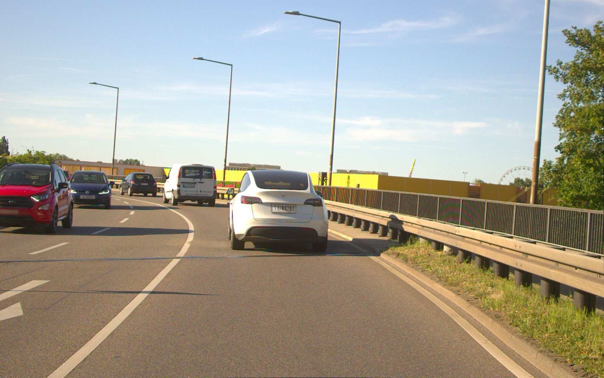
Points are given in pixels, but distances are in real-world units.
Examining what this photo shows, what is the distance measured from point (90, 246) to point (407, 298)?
375 inches

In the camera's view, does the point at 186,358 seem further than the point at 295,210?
No

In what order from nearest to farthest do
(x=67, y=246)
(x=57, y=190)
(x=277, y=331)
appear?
(x=277, y=331), (x=67, y=246), (x=57, y=190)

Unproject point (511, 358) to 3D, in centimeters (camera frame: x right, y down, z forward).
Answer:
(180, 147, 918)

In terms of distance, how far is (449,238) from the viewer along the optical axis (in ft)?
57.1

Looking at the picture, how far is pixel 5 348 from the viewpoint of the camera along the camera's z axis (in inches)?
368

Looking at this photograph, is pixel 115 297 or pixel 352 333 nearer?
pixel 352 333

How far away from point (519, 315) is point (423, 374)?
8.13 feet

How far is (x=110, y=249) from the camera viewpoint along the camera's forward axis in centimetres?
2050

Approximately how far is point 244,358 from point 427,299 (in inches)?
196

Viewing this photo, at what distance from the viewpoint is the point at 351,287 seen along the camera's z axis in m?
15.0

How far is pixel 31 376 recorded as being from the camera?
810 centimetres

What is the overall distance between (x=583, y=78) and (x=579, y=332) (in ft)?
56.6

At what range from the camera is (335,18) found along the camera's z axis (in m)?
49.1

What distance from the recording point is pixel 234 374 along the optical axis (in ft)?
27.3

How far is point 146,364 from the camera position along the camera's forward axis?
866cm

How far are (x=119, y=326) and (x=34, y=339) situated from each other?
3.97 ft

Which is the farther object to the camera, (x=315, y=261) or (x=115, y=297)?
(x=315, y=261)

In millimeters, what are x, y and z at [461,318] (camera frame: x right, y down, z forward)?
(1769, 1446, 11761)

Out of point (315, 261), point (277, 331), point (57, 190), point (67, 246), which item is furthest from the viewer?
point (57, 190)

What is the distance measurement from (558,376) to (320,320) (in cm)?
381

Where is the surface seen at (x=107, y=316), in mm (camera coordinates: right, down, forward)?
(-2038, 1380, 11426)

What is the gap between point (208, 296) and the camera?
1362cm
